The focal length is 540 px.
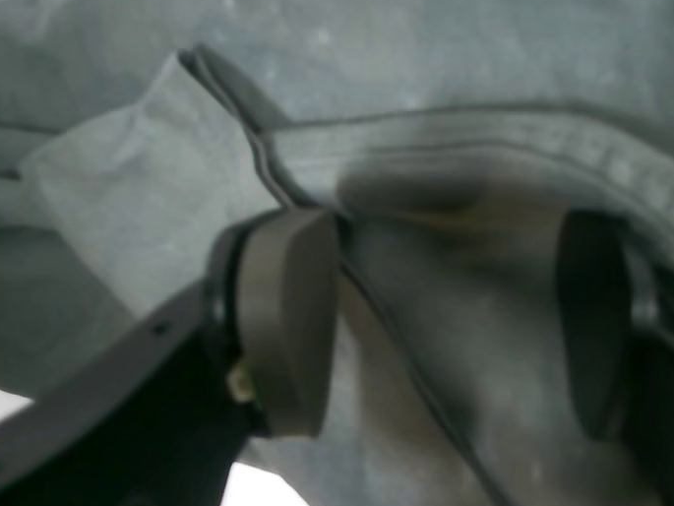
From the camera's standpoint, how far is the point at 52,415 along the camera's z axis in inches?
2.81

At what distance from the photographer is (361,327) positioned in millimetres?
122

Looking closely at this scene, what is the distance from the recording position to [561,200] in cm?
9.6

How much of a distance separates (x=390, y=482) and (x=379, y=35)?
0.344 ft

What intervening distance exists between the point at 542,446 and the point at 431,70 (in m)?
0.085

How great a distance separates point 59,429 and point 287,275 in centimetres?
3.6

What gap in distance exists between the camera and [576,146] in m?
0.093

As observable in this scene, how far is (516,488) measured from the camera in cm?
10.6

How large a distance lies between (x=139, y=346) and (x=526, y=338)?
70 mm

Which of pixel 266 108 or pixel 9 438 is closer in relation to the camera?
pixel 9 438

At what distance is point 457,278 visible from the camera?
0.112 meters

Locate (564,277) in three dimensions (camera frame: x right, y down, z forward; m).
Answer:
(0.044, 0.005, 0.098)

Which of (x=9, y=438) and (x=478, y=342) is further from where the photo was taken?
(x=478, y=342)

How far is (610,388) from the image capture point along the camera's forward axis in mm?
82

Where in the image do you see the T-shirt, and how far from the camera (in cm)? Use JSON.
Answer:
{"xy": [504, 40], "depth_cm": 11.5}

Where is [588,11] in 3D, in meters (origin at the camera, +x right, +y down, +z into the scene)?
(0.052, -0.050, 0.106)

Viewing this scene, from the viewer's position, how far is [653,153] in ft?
0.281
